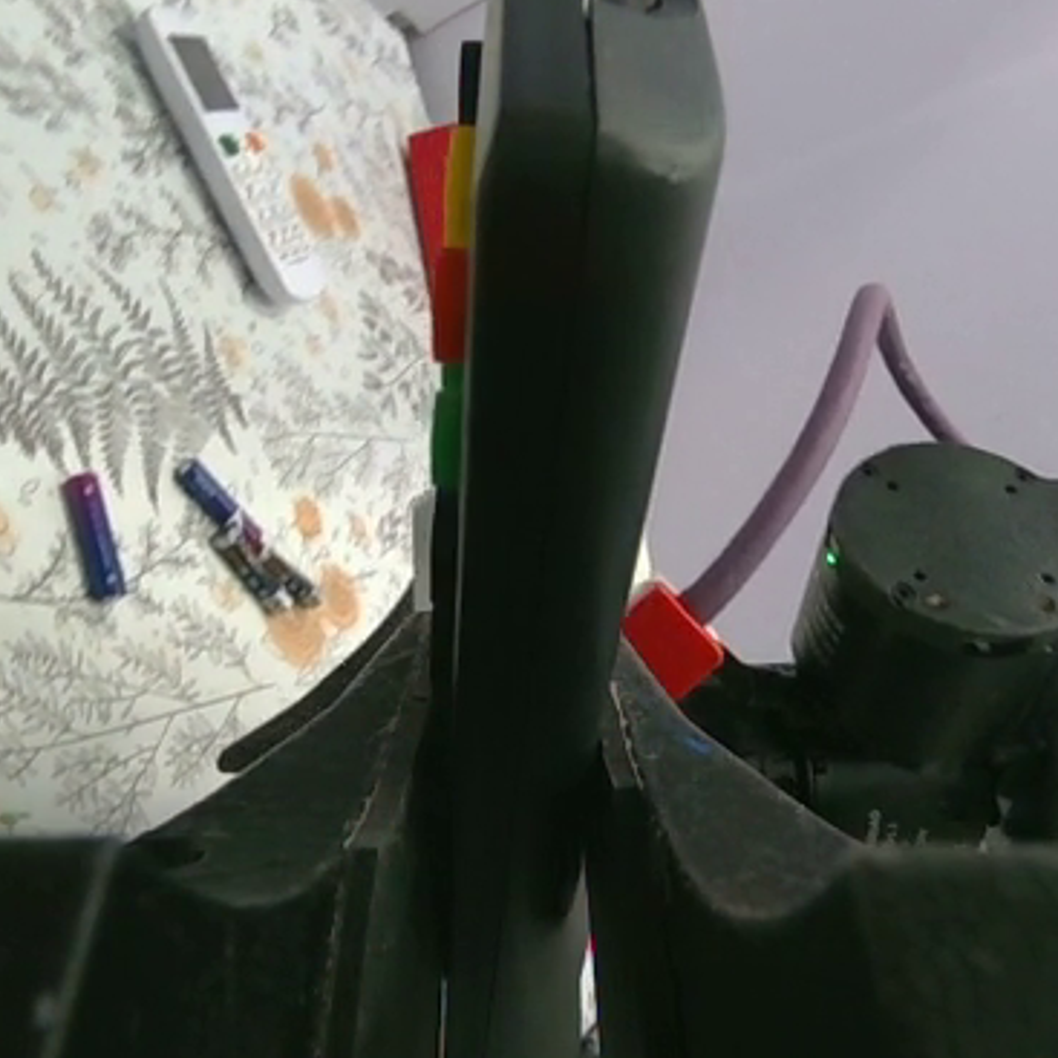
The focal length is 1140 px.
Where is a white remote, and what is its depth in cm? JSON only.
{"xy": [246, 183], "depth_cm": 52.0}
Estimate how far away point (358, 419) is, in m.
0.593
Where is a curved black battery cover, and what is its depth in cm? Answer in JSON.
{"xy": [598, 148], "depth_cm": 5.4}
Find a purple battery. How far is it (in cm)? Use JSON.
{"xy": [85, 508], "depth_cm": 37.0}
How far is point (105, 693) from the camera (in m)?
0.358
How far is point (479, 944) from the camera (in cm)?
9.6
